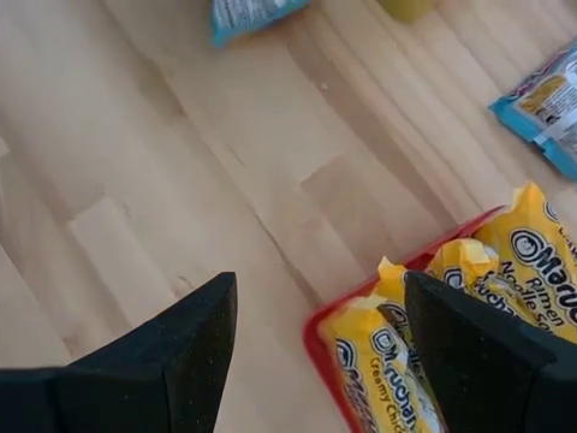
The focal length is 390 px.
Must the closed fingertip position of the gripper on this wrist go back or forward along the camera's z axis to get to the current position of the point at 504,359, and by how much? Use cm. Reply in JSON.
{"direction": "back", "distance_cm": 4.4}

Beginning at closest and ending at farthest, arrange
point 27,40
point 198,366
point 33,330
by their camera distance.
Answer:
point 198,366 → point 33,330 → point 27,40

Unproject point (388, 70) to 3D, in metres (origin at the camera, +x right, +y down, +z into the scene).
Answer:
(0.094, -0.137, 0.364)

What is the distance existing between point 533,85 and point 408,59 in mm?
112

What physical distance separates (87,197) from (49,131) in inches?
2.67

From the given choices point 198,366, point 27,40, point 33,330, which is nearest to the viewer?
point 198,366

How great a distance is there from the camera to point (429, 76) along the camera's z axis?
36.6 cm

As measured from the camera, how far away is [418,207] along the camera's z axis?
1.131 ft

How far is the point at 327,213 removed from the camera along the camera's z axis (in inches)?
13.31

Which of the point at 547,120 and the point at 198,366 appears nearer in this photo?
the point at 198,366

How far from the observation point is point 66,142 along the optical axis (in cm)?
33.2

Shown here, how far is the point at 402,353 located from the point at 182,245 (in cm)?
19.3

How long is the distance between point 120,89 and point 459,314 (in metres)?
0.35

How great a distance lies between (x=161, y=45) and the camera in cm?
35.3

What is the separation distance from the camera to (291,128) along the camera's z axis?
34.9 cm

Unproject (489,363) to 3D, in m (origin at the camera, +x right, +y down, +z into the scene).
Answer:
(0.036, 0.026, 0.069)

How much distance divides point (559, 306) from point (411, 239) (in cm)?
12.4

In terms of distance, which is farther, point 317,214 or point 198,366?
point 317,214

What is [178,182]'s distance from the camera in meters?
0.33

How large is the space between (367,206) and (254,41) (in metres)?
0.18

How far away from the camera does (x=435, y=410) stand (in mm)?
223

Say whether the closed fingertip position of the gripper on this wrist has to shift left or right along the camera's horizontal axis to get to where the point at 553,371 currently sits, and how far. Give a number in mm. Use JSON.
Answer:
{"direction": "right", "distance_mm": 28}

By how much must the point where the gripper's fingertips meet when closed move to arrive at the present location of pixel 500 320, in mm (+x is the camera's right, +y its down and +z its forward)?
(30, 1, -35)

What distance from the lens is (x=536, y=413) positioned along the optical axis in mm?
58

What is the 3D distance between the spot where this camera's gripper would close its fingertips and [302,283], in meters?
0.22

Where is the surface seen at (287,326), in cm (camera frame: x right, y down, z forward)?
(0.0, 9.1, 32.0)

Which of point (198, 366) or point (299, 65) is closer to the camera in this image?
point (198, 366)
